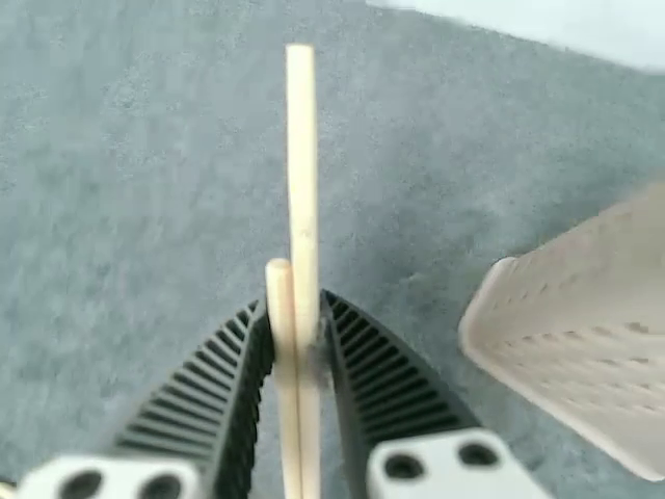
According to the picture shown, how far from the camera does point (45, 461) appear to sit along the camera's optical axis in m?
0.230

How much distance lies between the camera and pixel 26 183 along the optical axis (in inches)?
11.07

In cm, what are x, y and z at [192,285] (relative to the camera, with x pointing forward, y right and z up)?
(26.6, -7.8, -1.9)

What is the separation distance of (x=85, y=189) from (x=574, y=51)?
343 millimetres

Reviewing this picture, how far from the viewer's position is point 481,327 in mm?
255

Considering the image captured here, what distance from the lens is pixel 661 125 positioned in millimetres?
322

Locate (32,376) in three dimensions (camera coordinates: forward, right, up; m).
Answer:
(0.243, -0.154, -0.064)

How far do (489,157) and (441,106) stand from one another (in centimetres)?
4.7

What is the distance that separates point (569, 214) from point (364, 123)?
14.3 cm

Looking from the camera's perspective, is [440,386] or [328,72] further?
[328,72]

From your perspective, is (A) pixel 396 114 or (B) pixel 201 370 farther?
(A) pixel 396 114

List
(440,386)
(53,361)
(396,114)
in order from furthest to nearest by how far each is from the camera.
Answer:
1. (396,114)
2. (53,361)
3. (440,386)

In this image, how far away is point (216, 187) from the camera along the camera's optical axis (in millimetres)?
288

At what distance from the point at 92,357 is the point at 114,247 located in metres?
0.062

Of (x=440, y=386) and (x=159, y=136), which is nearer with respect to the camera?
(x=440, y=386)

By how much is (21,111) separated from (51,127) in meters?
0.024

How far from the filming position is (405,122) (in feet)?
1.012

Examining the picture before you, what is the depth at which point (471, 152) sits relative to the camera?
0.304m

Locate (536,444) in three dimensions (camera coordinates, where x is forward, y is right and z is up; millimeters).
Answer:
(251, 109, -102)

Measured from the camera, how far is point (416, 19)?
1.109ft

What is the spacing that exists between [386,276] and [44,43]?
0.276 metres

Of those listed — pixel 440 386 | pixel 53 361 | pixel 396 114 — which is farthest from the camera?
pixel 396 114

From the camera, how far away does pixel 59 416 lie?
23.7 centimetres
